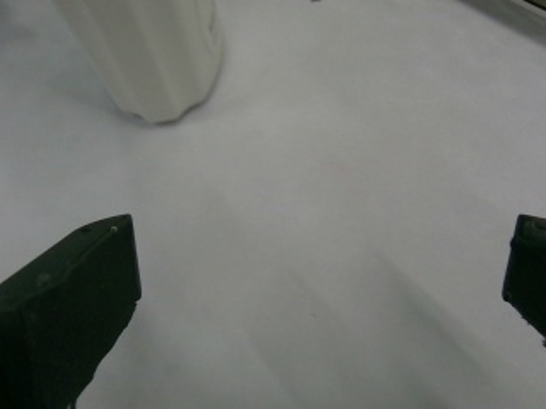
As far as I can tell, the spot at (263, 92) is 17.5 cm from the camera.
Between the spot at (278, 249) and the spot at (340, 69), the more distant from the lens is the spot at (340, 69).
Measured from the camera, the farther of the spot at (522, 270) and the spot at (45, 167) is the spot at (45, 167).
The spot at (522, 270) and the spot at (278, 249) sit about 8.0 cm from each other.
The spot at (11, 311) has a depth from the camera of 5.4 cm.
Relative to the camera, the spot at (19, 106) sits at a depth of 18.6 cm.
